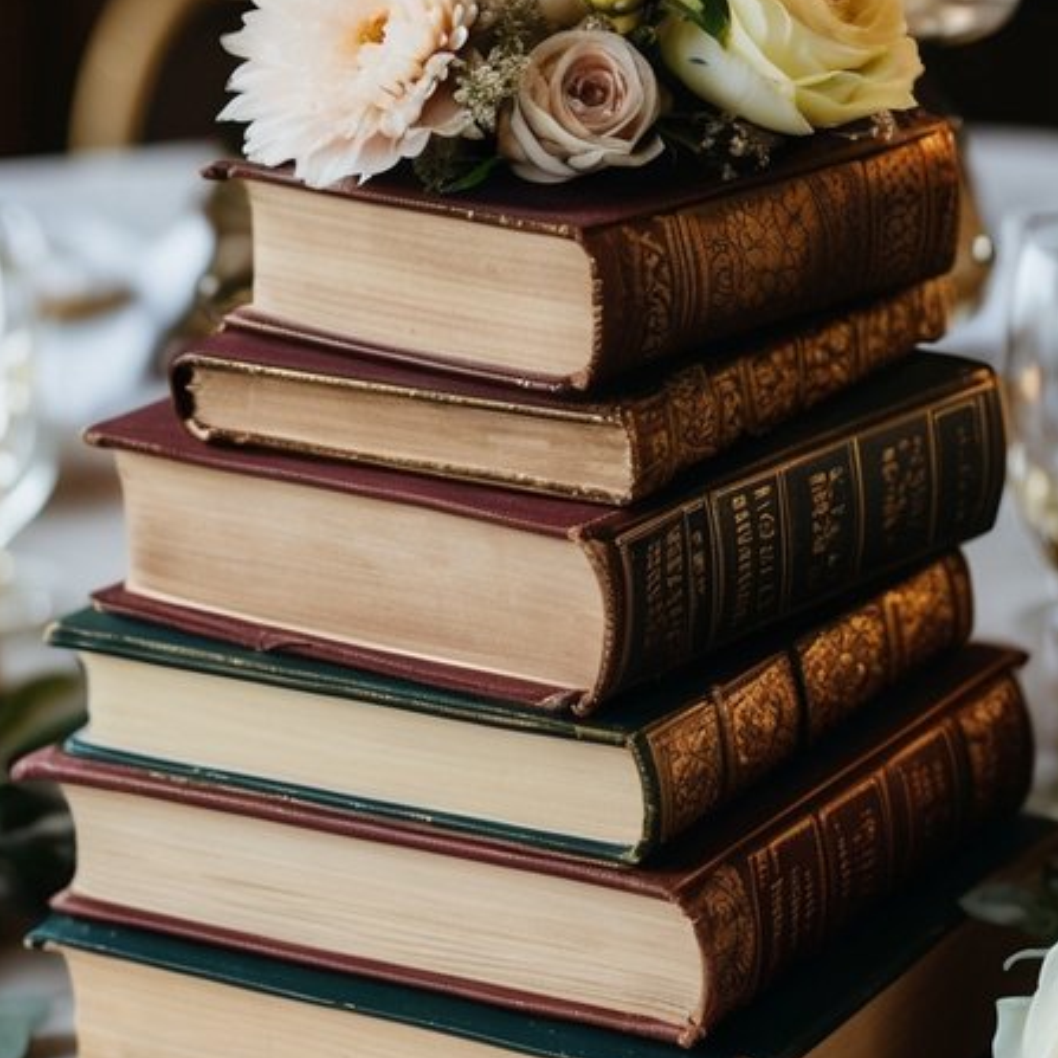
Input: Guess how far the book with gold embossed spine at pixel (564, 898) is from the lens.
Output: The book with gold embossed spine at pixel (564, 898) sits about 113 centimetres away.
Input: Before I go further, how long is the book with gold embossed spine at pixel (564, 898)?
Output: Roughly 21 centimetres.
